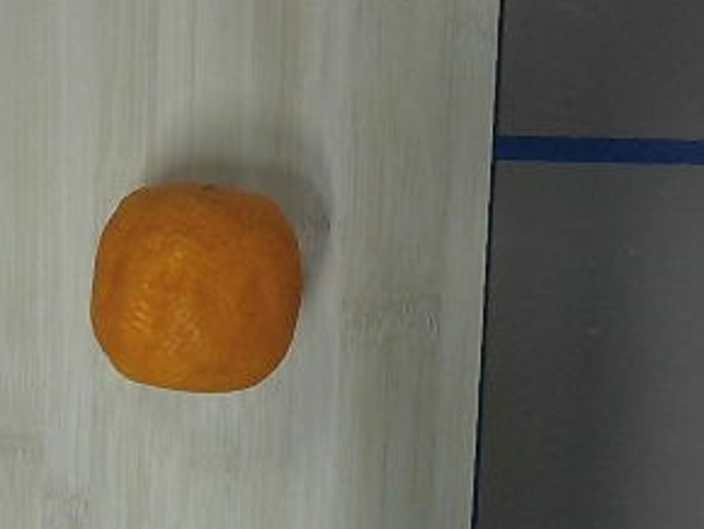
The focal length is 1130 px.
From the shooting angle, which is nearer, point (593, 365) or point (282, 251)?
point (282, 251)

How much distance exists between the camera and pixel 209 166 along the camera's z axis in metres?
0.434

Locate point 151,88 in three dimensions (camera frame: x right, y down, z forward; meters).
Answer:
(-0.076, -0.067, 0.427)

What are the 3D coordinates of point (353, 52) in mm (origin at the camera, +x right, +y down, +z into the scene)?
(0, -81, 427)

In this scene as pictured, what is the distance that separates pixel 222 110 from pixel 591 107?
0.144 meters

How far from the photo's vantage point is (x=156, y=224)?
1.238ft

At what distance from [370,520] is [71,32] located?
22.5 centimetres

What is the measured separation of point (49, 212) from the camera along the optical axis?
43.5 centimetres

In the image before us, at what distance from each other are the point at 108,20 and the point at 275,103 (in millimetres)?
70

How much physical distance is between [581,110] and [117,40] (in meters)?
0.181

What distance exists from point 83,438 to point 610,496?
0.708ft

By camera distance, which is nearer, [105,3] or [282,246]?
[282,246]

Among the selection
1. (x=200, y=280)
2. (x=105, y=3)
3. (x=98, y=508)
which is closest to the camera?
(x=200, y=280)

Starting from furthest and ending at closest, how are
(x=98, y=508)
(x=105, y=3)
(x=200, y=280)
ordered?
(x=98, y=508) > (x=105, y=3) > (x=200, y=280)

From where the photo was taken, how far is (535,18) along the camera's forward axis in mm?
432

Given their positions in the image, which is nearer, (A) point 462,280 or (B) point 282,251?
(B) point 282,251

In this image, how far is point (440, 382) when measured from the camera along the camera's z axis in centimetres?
45.2

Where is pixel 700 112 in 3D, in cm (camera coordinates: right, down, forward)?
(13.7, -6.0, 44.0)

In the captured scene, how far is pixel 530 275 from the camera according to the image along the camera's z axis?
17.75 inches

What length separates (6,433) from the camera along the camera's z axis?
450 mm

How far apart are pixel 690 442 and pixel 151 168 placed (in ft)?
0.805

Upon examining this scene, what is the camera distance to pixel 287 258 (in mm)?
391

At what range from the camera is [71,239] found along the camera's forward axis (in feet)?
1.433
